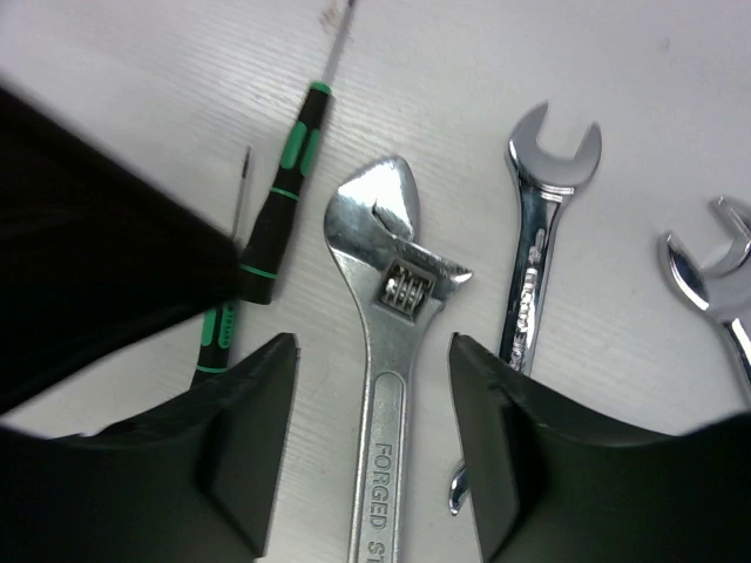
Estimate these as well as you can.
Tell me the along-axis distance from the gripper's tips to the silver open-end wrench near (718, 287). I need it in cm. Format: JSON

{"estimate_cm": 3.8}

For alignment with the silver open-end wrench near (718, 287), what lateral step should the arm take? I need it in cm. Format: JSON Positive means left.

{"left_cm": -14.1}

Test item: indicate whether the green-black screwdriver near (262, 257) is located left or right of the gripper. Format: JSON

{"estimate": "left"}

